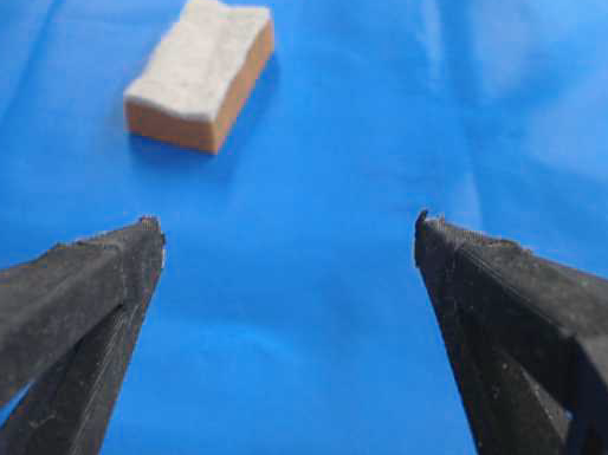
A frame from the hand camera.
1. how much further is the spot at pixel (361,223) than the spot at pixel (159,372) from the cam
Around 0.060 metres.
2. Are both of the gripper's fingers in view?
Yes, one dark finger shows on each side of the photo.
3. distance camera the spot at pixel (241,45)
Around 0.452 metres.
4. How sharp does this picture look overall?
Soft and slightly blurry.
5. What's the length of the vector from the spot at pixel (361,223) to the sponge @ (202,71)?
Around 0.130 metres.
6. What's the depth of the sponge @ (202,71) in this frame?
Around 0.437 metres.
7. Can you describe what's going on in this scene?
Two dark, rough-textured gripper fingers reach in from the left and right over a bright blue surface. A block with a pale, wavy-edged top and orange-brown sides rests near the upper left, and nothing is held between the fingers.
